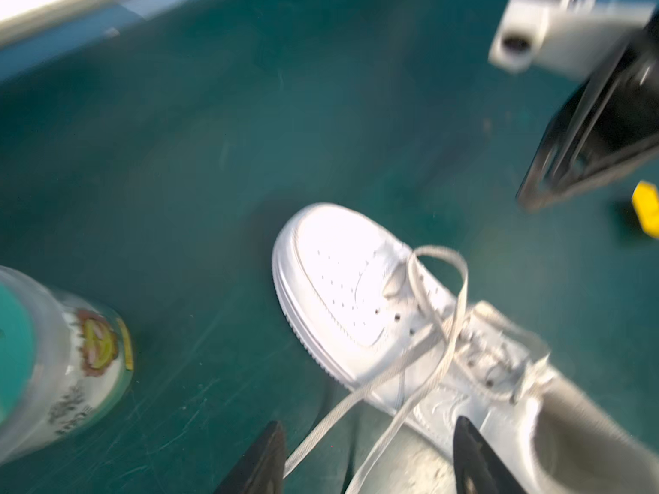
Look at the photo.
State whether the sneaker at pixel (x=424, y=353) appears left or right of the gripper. From what I can see, right.
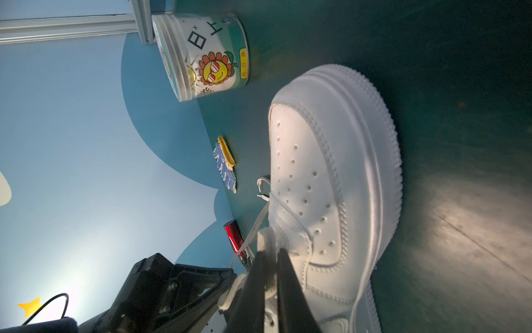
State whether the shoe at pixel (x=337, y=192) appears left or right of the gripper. From what I can see, right.
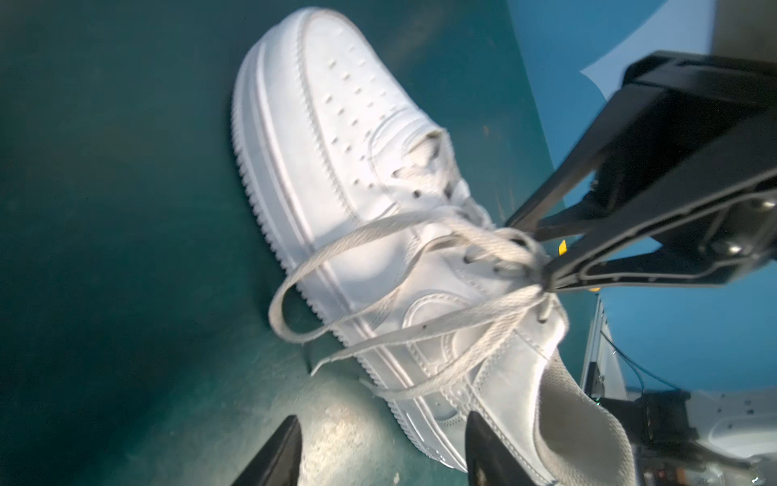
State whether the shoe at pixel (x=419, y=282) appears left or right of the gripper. From what I can see, right.
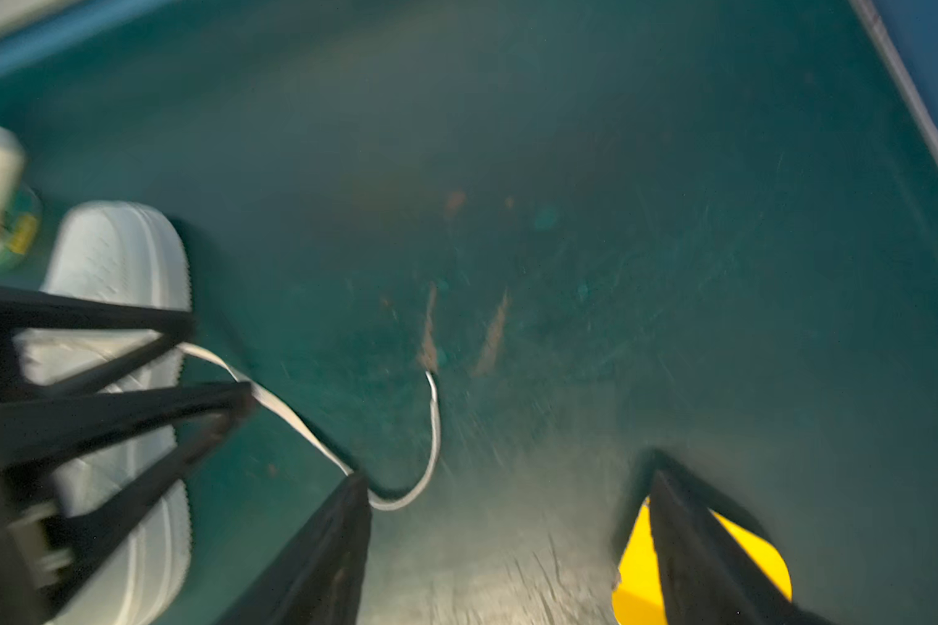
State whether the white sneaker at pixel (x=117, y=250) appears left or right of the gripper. From what I can see, left.
